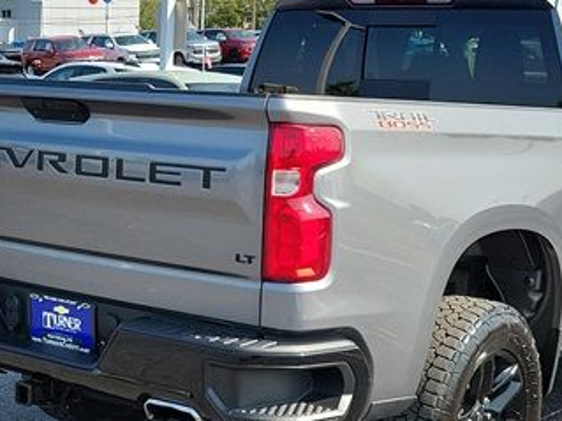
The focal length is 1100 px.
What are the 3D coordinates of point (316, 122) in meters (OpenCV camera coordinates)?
(0.10, -0.26, 3.27)

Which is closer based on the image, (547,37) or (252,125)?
(252,125)

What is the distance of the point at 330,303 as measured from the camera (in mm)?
3319

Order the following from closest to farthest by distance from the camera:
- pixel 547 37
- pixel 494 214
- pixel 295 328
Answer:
pixel 295 328 → pixel 494 214 → pixel 547 37

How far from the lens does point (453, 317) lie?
3.78 m

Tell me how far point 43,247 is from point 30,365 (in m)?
0.40

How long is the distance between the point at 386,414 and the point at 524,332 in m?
0.75

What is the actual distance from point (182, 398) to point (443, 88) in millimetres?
2112

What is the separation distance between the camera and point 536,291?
175 inches

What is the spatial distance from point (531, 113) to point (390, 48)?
43.3 inches

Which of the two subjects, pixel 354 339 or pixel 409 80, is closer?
pixel 354 339

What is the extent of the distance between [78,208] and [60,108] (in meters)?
0.35

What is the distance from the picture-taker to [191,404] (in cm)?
337

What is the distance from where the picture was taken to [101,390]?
3.61 meters

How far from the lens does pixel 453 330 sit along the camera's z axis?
3.74m

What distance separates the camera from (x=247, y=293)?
3314 mm

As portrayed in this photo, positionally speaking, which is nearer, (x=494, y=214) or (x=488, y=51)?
(x=494, y=214)

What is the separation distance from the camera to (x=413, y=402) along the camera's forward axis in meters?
3.64

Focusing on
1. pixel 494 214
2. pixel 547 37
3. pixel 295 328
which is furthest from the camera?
pixel 547 37

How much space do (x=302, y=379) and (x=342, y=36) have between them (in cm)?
228

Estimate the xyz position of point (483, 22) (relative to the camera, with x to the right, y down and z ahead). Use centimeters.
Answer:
(89, -82, 479)

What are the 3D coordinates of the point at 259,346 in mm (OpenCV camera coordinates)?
(-62, 399, 3250)

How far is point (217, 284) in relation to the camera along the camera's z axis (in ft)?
11.1
